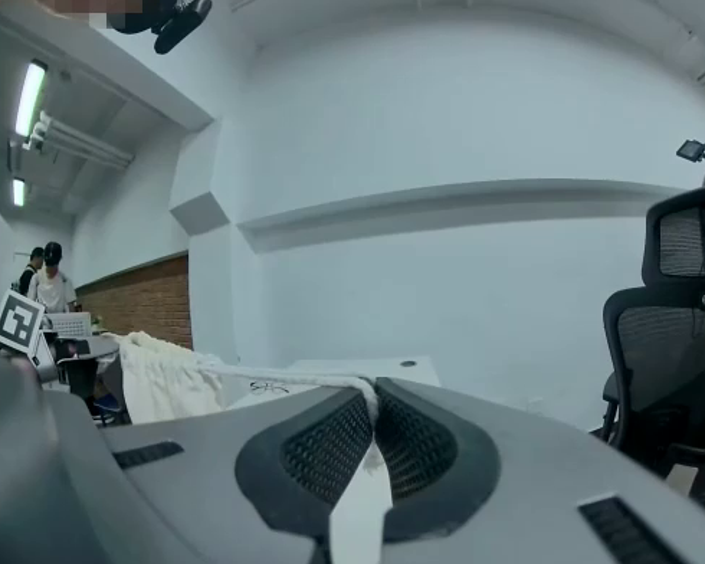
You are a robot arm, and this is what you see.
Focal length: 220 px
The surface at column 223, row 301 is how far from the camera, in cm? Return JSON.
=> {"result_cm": 113}
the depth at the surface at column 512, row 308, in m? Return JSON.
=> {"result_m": 0.88}
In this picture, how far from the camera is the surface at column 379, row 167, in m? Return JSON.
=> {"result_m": 0.93}
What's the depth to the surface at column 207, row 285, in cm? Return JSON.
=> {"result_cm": 117}
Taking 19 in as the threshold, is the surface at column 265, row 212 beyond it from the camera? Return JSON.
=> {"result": true}
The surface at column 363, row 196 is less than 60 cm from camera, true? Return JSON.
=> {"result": false}
